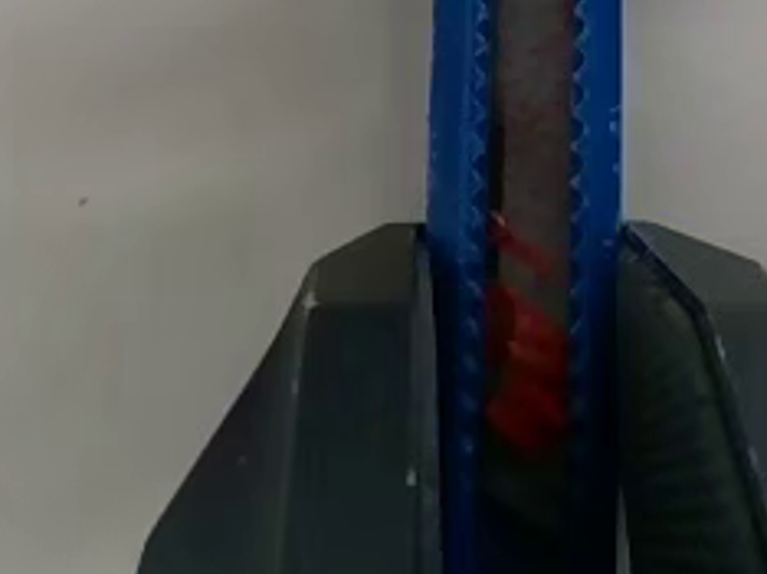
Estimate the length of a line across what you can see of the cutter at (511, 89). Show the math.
Actual size ≈ 1.4 cm
Edge pixels: (432, 88), (622, 91)
Size in the image = √((622 − 432)² + (91 − 88)²) = 190 px
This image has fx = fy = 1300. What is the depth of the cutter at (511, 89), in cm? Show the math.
Depth = focal length × actual size / size in the image = 1300 × 1.4 / 190 = 9.6 cm
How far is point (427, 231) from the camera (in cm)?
9.5
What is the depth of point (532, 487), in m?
0.089
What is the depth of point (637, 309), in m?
0.085
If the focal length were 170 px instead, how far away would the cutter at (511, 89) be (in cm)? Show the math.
Depth = focal length × actual size / size in the image = 170 × 1.4 / 190 = 1.3 cm
